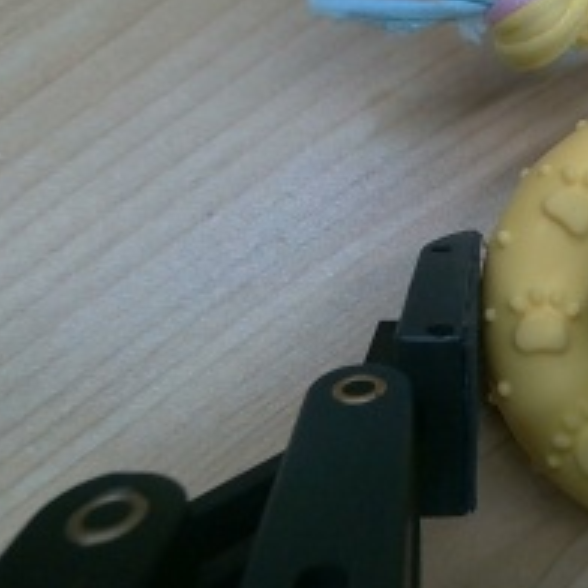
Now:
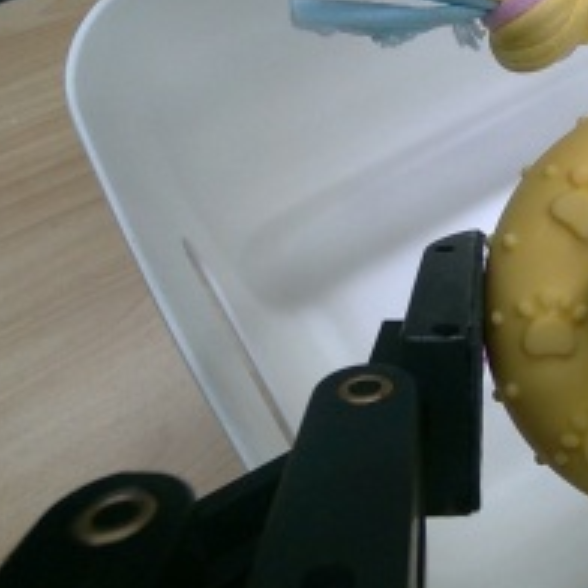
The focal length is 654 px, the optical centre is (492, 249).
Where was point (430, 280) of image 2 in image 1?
on the gripper
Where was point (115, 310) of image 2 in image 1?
out of view
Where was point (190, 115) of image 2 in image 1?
out of view
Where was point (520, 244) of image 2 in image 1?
moved
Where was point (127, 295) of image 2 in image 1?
out of view
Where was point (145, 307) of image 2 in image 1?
out of view
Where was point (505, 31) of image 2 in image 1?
moved
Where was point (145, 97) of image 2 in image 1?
out of view
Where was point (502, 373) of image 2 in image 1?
on the gripper
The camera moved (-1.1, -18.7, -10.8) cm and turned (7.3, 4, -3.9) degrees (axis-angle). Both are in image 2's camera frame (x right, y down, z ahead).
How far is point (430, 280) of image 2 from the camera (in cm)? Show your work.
Same point in image 1: it moves with the camera, so can't triangulate
Depth by eye ≈ 8.9 cm
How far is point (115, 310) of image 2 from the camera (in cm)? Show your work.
Same point in image 1: out of view, so can't triangulate
Depth by eye ≈ 27.8 cm
